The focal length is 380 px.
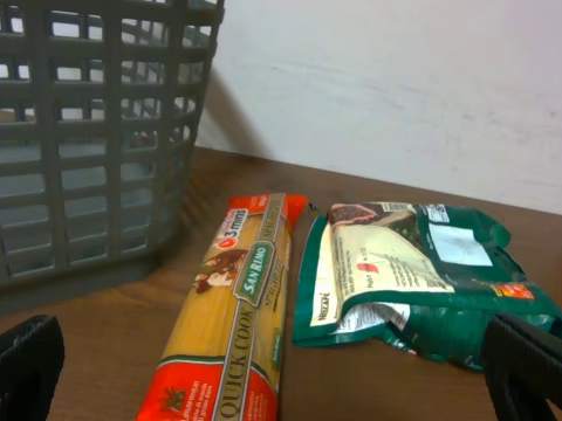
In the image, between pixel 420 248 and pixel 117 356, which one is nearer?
pixel 117 356

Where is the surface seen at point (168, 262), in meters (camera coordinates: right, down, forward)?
(-0.109, 0.050, 0.367)

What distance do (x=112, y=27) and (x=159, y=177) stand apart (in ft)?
0.358

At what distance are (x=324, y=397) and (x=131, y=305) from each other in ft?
0.556

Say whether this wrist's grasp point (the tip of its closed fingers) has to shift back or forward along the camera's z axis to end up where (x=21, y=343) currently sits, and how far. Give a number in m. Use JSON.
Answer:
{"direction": "back", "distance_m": 0.020}

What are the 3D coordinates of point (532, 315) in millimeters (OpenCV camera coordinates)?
(179, 75, 270)

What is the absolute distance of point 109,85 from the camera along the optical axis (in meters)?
0.216

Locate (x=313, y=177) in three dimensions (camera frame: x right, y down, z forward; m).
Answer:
(0.051, -0.053, 0.604)

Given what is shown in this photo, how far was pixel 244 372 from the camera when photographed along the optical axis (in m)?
0.235

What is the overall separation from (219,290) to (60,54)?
186mm

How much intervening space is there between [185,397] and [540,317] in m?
0.247

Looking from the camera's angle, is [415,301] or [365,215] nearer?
[415,301]

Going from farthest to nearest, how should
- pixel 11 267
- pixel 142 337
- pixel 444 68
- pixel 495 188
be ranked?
pixel 495 188, pixel 444 68, pixel 142 337, pixel 11 267

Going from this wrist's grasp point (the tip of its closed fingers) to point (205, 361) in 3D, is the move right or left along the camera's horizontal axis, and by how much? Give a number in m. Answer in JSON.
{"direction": "left", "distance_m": 0.046}

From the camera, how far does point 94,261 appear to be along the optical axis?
28.7 centimetres

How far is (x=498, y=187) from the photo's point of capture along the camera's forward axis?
2.099 ft

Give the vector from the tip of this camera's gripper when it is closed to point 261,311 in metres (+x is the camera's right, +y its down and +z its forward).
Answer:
(-0.013, 0.042, 0.193)

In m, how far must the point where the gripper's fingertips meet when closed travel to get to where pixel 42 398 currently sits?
0.053

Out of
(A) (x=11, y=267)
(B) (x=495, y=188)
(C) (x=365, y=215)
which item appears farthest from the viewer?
(B) (x=495, y=188)

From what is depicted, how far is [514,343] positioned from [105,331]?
283 millimetres

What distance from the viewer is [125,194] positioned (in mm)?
276

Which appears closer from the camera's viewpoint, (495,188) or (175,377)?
(175,377)

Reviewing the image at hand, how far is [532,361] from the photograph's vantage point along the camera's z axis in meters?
0.072

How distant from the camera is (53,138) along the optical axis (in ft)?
0.704

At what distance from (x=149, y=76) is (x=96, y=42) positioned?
0.037 metres

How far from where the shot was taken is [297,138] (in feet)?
2.002

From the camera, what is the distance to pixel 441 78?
554 millimetres
